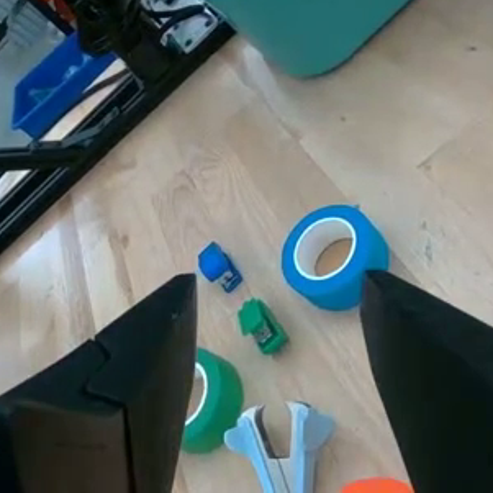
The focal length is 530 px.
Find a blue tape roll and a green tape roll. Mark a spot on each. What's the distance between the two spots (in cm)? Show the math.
Blue tape roll: pixel (334, 223), depth ≈ 33.5 cm
Green tape roll: pixel (212, 420), depth ≈ 31.4 cm
Gap in the image plane ≈ 13.9 cm
Depth gap = 33.5 - 31.4 = 2.1 cm
Total distance = sqrt(gap in the image plane^2 + depth gap^2) = sqrt(13.9^2 + 2.1^2) = 14.1 cm
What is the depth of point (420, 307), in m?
0.086
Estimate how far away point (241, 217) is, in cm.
42.4
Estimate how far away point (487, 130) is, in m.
0.330
